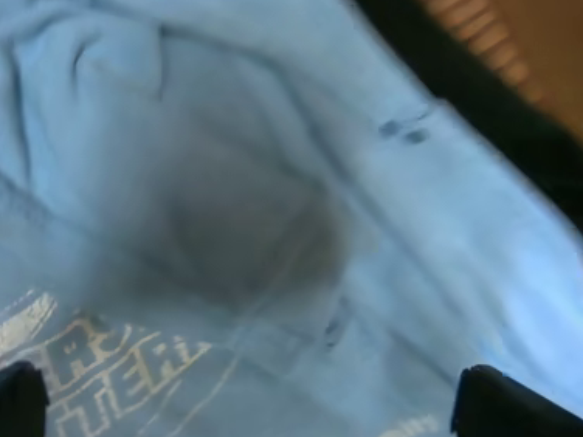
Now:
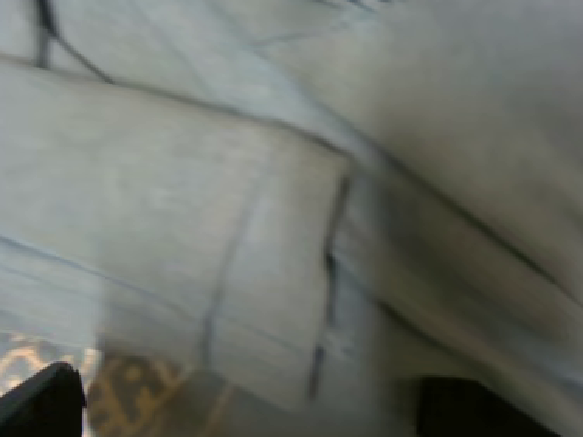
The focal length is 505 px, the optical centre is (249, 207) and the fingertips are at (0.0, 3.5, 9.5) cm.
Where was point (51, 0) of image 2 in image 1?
[169, 56]
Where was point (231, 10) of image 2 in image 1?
[315, 115]
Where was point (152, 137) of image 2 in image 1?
[245, 182]
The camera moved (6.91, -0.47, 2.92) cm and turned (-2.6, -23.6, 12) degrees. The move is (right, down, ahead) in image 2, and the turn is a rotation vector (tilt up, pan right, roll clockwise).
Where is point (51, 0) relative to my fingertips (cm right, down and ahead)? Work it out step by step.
In image 1: (169, 56)
Lens distortion: small
Corrected for the turn = (169, 56) rotated by (2.6, 23.6, -12) degrees = (346, 28)
Shift in x = 346 − 51 = 295 px
Pixels from centre = 346 − 249 = 97 px
Depth = (focal length × move right − pixels from centre × move ahead) / shift = (505 × 6.91 − 97 × 2.92) / 295 = (3489.55 − 283.24) / 295 = 3206.31 / 295 = 10.9 cm
Right of the camera = (x − centre x) × depth / focal length = (51 − 249) × 10.9 / 505 = -4.3 cm
Down from the camera = (y − centre y) × depth / focal length = (0 − 207) × 10.9 / 505 = -4.5 cm
Offset = (right, down, depth) − fingertips = (-4.3, -4.5, 10.9) − (0.0, 3.5, 9.5) = (-4.3, -8.0, 1.4) cm
Between the fingers? no
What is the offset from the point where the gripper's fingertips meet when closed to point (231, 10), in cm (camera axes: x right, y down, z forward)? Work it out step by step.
In image 1: (315, 115)
Lens distortion: small
Corrected for the turn = (315, 115) rotated by (2.6, 23.6, -12) degrees = (525, 38)
Shift in x = 525 − 231 = 294 px
Pixels from centre = 525 − 249 = 276 px
Depth = (focal length × move right − pixels from centre × move ahead) / shift = (505 × 6.91 − 276 × 2.92) / 294 = (3489.55 − 805.92) / 294 = 2683.63 / 294 = 9.1 cm
Right of the camera = (x − centre x) × depth / focal length = (231 − 249) × 9.1 / 505 = -0.3 cm
Down from the camera = (y − centre y) × depth / focal length = (10 − 207) × 9.1 / 505 = -3.5 cm
Offset = (right, down, depth) − fingertips = (-0.3, -3.5, 9.1) − (0.0, 3.5, 9.5) = (-0.3, -7.0, -0.4) cm
Between the fingers? no
